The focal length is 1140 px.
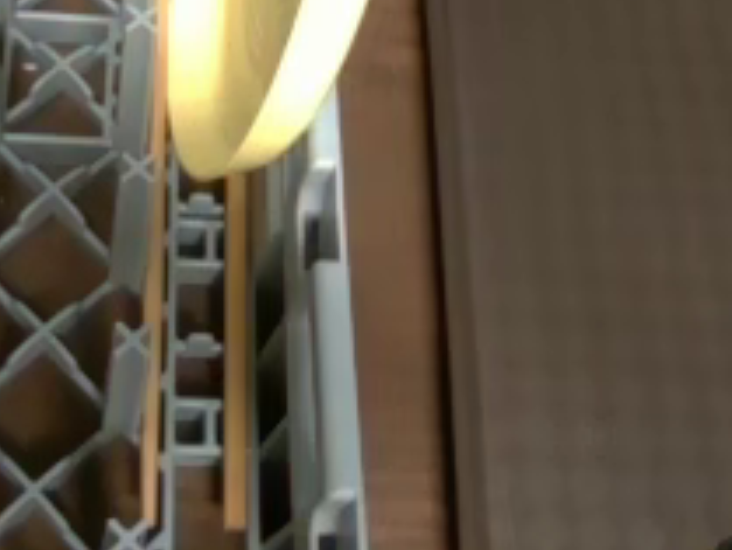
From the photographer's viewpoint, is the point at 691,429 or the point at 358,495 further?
the point at 691,429

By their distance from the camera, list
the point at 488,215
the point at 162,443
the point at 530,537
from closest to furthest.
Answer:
1. the point at 162,443
2. the point at 530,537
3. the point at 488,215

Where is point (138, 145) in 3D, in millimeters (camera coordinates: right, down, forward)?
(-83, -47, 401)

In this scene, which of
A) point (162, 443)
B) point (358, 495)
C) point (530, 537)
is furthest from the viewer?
point (530, 537)

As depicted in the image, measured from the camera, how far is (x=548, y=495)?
416 millimetres

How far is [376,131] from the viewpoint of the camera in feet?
1.512

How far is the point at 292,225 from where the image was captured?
35.6 centimetres

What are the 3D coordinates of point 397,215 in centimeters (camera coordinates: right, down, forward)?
(1.0, -2.3, 44.7)

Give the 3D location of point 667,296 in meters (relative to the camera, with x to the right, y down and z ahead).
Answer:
(0.112, 0.007, 0.459)

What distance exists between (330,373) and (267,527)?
0.090 m

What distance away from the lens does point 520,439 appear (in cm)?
42.2

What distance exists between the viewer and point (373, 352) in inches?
16.61

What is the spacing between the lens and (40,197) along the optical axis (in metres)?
0.389

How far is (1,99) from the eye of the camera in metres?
0.391

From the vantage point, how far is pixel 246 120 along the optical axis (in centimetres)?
36.1

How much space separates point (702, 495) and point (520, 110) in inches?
6.39

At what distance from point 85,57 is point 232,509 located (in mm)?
177

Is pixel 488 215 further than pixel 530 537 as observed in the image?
Yes

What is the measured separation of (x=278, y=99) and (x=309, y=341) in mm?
68

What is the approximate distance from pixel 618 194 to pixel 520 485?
12.9cm

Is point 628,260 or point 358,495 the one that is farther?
point 628,260

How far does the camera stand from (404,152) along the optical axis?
46.0 centimetres

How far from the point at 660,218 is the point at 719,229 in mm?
24
